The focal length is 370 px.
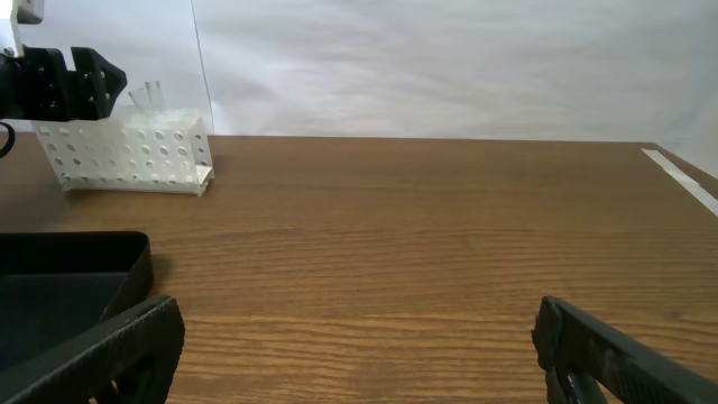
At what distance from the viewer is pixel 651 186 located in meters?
0.53

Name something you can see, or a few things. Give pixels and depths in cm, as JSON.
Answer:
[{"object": "rack", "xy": [128, 152], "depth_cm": 43.5}]

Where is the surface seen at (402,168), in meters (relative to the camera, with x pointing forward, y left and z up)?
(0.547, -0.067, 0.054)

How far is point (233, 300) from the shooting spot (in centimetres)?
32.5

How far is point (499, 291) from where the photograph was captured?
1.134 ft

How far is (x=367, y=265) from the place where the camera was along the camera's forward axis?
1.210 ft

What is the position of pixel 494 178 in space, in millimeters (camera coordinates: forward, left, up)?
(530, -198, 38)

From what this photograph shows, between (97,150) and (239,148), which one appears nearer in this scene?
(97,150)

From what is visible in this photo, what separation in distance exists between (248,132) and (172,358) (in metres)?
0.57

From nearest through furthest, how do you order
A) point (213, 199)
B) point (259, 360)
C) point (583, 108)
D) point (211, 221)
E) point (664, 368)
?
point (664, 368)
point (259, 360)
point (211, 221)
point (213, 199)
point (583, 108)

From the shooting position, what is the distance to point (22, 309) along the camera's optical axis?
12.00 inches

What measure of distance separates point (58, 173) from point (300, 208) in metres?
0.30

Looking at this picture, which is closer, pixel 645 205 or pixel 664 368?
pixel 664 368

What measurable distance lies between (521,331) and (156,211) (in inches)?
16.10

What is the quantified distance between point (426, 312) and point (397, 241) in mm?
100

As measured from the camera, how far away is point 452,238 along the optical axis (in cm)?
41.1

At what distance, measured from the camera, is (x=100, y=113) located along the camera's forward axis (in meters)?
0.37

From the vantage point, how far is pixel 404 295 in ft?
1.11
